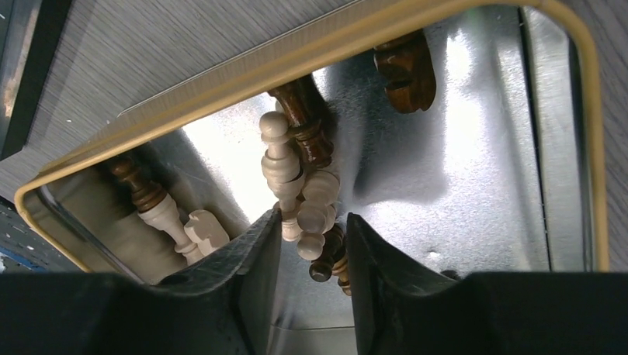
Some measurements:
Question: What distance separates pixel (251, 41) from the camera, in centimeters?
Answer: Depth: 12.8 cm.

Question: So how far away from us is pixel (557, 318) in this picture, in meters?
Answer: 0.031 m.

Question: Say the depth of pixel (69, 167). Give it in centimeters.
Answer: It's 10.7 cm away.

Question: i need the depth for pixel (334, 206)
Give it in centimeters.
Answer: 16.1 cm or so.

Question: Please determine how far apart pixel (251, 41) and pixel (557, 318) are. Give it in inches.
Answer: It's about 4.9 in.

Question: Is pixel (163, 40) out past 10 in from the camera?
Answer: nope

